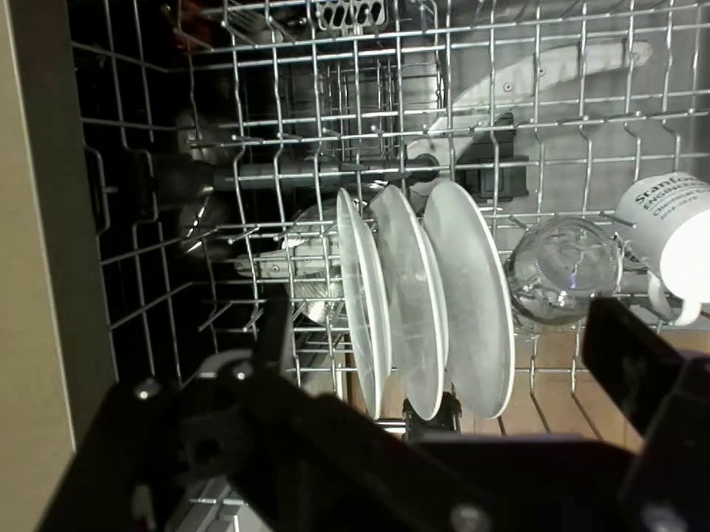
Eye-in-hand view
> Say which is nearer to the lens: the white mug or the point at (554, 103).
white mug
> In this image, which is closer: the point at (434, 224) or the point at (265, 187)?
point at (434, 224)
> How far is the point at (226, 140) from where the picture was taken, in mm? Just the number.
557
